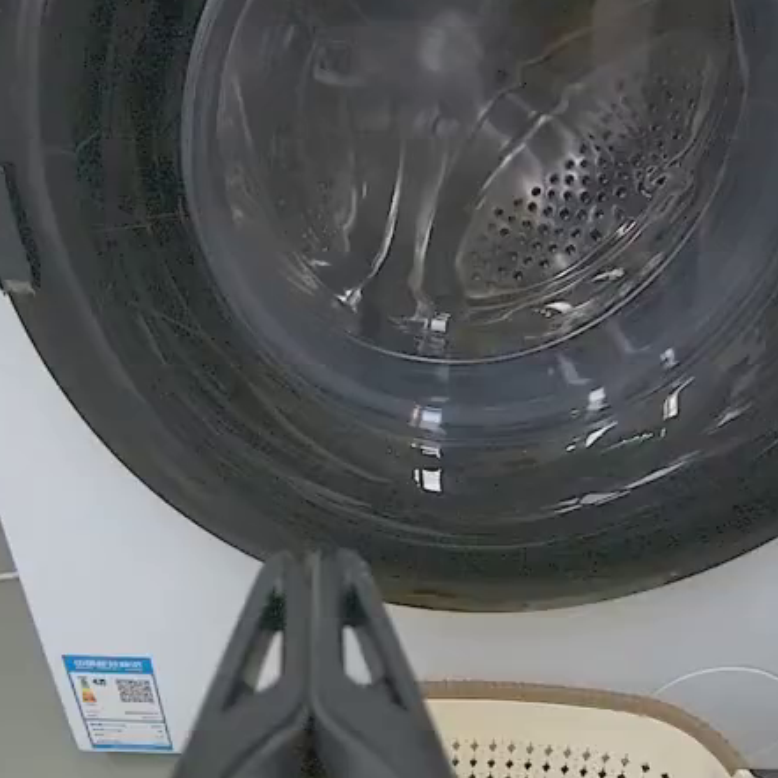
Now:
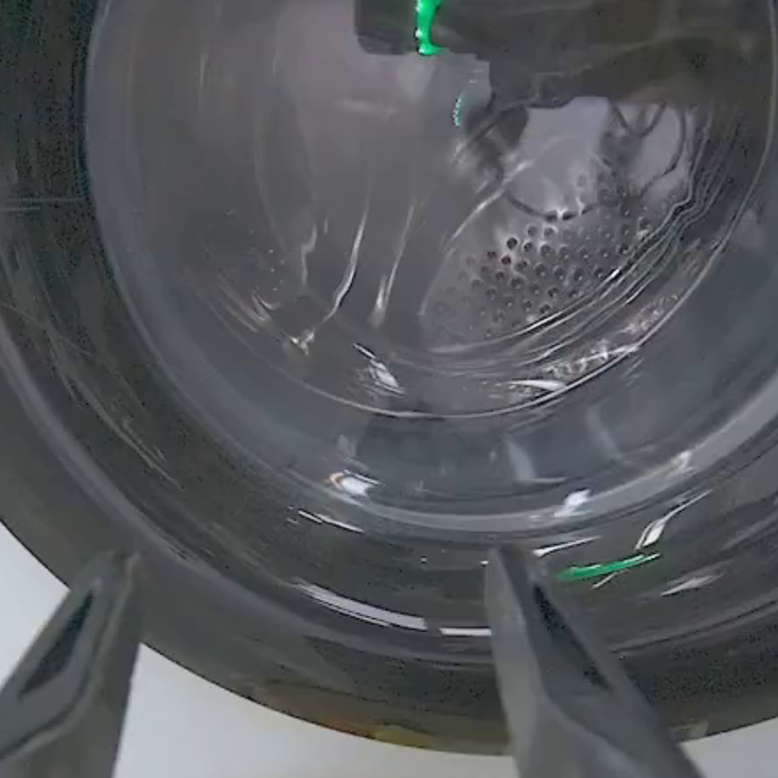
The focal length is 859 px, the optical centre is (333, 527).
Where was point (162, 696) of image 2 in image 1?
hidden
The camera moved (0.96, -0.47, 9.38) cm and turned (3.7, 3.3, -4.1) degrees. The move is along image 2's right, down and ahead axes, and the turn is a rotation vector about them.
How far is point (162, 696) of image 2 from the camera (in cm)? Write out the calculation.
Same point in image 1: hidden, so can't triangulate
Depth ≈ 48.4 cm
